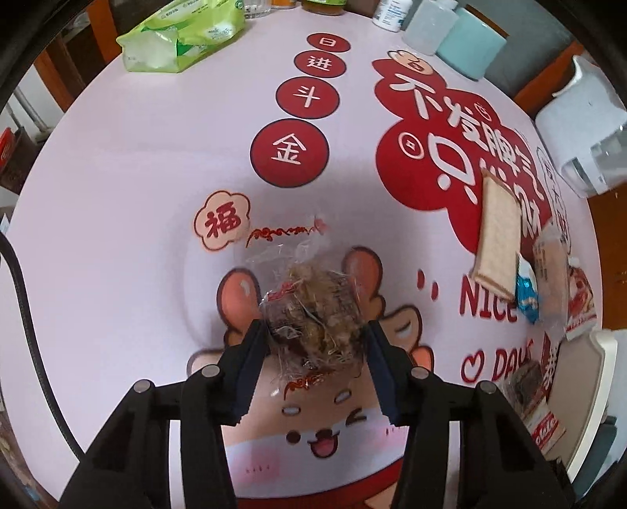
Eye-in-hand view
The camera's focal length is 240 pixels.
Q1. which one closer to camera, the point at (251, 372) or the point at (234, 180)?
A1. The point at (251, 372).

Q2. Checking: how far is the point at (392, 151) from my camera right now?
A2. About 17.6 cm.

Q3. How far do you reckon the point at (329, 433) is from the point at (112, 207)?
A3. About 21.6 cm.

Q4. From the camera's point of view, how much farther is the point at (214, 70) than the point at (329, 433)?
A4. About 3.9 cm.

